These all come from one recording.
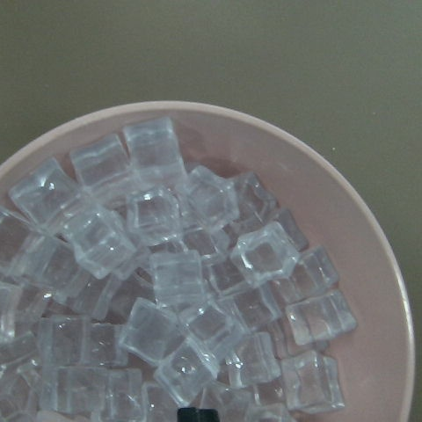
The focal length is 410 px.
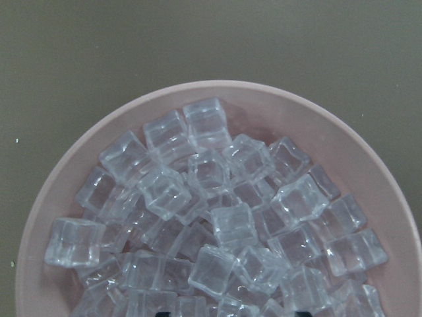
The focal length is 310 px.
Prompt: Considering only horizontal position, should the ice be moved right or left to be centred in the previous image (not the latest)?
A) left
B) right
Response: A)

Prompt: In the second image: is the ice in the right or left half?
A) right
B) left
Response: A)

